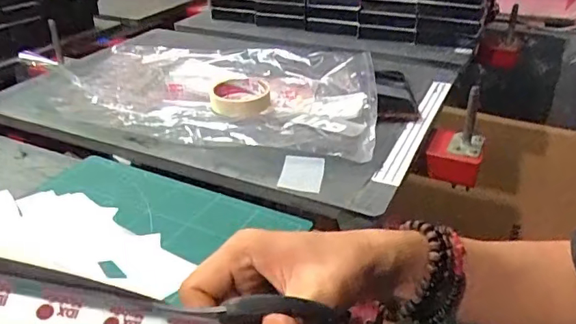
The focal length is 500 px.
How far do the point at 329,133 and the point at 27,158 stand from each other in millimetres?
377

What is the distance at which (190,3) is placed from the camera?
51.84 inches

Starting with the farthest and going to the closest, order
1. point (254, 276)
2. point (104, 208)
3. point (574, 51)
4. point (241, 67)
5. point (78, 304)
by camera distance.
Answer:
point (574, 51) > point (241, 67) > point (104, 208) > point (254, 276) > point (78, 304)

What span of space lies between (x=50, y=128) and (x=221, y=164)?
28.4 centimetres

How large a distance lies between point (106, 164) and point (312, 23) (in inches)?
23.16

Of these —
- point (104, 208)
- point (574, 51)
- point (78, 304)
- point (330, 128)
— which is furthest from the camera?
point (574, 51)

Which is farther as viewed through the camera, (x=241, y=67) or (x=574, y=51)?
(x=574, y=51)

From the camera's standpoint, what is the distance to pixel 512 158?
4.912 ft

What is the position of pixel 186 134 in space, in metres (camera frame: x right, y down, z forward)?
(-0.133, -0.036, 0.654)

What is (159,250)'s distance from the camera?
463 mm

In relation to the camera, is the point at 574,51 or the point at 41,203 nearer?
the point at 41,203

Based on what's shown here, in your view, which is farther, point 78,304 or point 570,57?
point 570,57

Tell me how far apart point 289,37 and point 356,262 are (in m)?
0.80

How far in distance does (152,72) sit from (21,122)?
0.735 ft

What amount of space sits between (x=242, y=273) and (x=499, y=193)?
55.01 inches

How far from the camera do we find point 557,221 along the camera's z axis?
1537 mm

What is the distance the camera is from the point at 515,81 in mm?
1509

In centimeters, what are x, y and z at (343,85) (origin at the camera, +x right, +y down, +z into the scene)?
(8.7, -12.1, 78.3)

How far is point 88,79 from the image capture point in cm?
84.3

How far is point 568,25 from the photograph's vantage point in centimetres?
145.6

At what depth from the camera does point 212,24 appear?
113.5 cm

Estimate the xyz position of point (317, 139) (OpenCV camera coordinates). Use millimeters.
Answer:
(37, -28, 627)

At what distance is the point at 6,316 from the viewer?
201 mm
